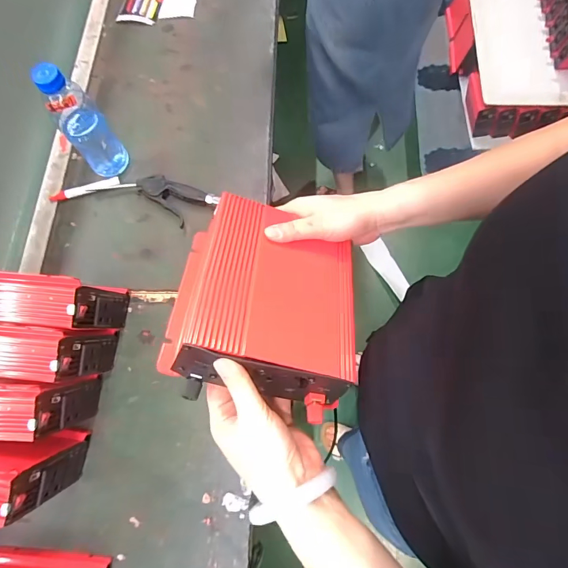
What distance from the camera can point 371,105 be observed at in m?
1.093

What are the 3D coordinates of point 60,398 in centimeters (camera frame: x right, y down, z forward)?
(-28.8, 14.8, 50.2)

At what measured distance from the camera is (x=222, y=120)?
2.490ft

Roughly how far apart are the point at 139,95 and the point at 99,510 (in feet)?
2.405

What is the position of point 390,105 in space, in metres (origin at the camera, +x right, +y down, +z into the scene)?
(0.303, -0.510, 1.108)

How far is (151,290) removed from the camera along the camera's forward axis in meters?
0.652

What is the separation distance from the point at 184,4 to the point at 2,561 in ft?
3.449

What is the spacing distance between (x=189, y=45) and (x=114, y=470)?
0.798 meters

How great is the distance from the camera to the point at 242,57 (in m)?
0.812

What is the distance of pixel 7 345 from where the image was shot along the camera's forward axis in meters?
0.484

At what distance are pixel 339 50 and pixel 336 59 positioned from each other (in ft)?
0.087

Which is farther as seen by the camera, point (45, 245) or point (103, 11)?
point (103, 11)

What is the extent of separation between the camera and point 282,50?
1.722 metres

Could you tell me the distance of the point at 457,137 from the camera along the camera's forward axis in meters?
1.654

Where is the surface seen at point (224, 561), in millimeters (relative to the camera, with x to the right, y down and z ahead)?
(-81, 375, 525)

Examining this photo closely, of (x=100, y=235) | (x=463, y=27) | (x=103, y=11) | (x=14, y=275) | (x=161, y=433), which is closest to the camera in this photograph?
(x=14, y=275)

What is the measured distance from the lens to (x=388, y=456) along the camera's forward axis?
0.343 meters

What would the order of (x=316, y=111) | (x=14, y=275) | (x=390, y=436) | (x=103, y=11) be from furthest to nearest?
(x=316, y=111)
(x=103, y=11)
(x=14, y=275)
(x=390, y=436)

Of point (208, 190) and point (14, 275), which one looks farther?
point (208, 190)

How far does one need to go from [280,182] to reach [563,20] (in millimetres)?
1019

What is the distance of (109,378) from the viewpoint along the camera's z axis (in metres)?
0.607

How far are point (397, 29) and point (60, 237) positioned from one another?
854mm
